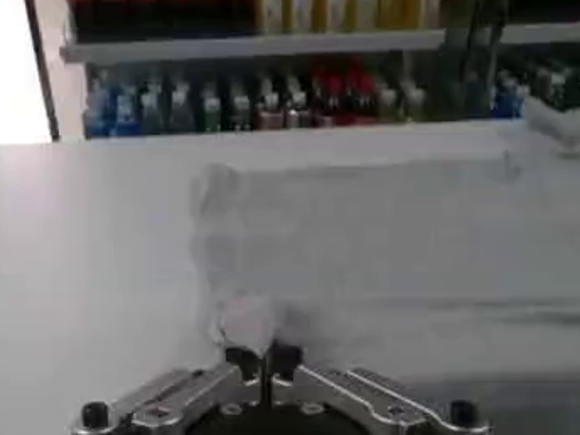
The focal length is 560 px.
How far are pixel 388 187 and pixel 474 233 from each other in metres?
0.09

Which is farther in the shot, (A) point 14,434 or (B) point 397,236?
(B) point 397,236

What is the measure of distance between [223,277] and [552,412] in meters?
0.19

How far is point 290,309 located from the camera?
12.65 inches

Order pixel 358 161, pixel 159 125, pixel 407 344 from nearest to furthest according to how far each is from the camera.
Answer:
1. pixel 407 344
2. pixel 358 161
3. pixel 159 125

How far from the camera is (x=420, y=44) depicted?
133.5cm

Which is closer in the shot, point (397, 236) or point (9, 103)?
point (397, 236)

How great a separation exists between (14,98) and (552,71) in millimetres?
1688

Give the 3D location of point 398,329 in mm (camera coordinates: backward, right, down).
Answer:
(-311, 58, 61)

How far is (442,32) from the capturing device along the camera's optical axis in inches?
52.23

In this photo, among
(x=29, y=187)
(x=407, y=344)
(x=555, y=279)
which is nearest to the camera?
(x=407, y=344)

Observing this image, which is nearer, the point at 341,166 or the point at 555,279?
the point at 555,279

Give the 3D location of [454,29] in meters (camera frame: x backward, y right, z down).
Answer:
(-1.295, 0.365, -0.423)

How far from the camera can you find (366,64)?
150.4cm

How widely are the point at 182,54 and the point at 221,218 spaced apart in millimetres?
928

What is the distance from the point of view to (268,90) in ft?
4.63

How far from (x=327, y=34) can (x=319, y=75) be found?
14.9cm

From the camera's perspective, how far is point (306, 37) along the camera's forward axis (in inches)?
50.06

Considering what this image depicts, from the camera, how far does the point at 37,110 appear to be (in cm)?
191.7

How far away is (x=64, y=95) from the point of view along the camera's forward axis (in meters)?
1.41

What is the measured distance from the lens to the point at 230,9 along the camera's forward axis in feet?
4.15

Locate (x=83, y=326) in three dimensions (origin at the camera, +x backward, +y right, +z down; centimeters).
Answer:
(-32.1, -12.4, 6.5)

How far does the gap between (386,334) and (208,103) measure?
1.12 meters
